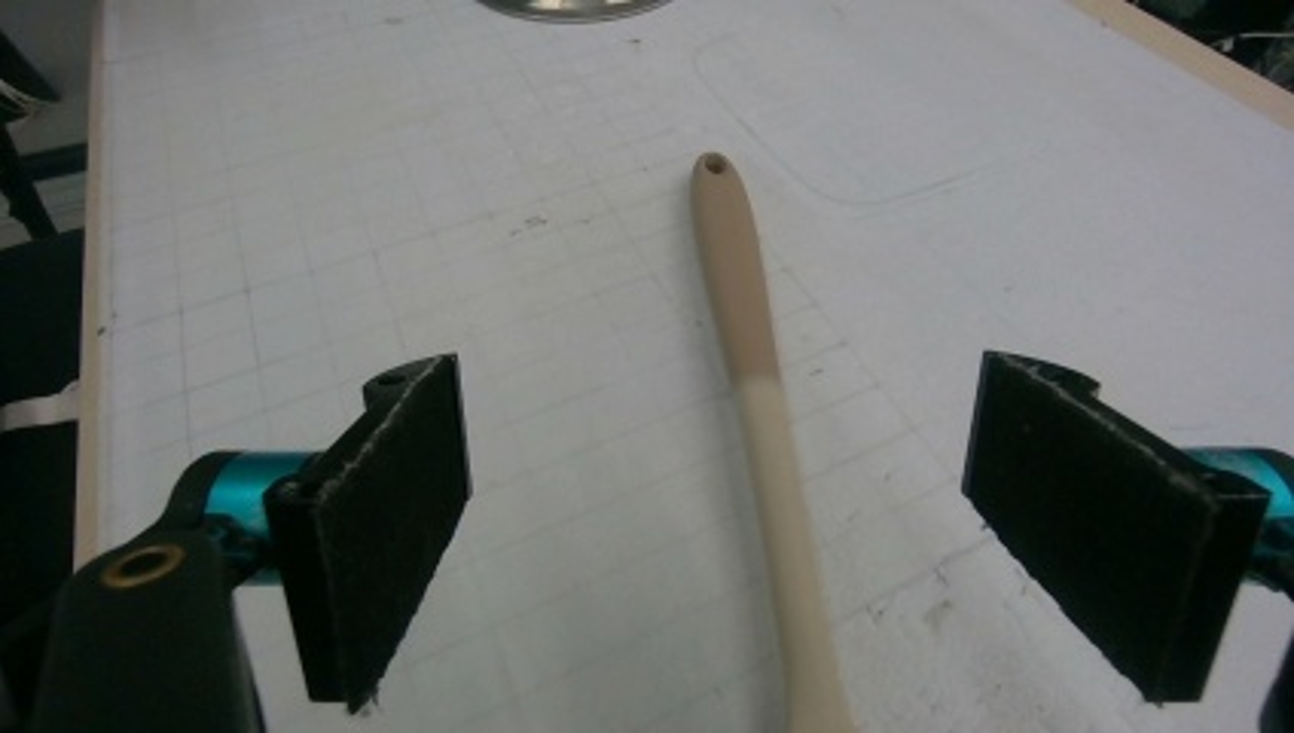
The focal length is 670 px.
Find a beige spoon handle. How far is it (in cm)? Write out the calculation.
Pixel: (755, 398)
Edge pixels: (745, 450), (796, 439)
Span in the image = sqrt((796 - 745)**2 + (450 - 439)**2) = 52 px
Real span ~ 1.6 cm
Distance from the camera = focal length * real span / span in the image = 670 * 1.6 / 52 = 20.6 cm
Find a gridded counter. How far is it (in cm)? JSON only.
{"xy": [459, 230], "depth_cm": 26.8}
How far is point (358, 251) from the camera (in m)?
0.26
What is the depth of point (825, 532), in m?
0.20
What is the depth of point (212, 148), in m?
0.30
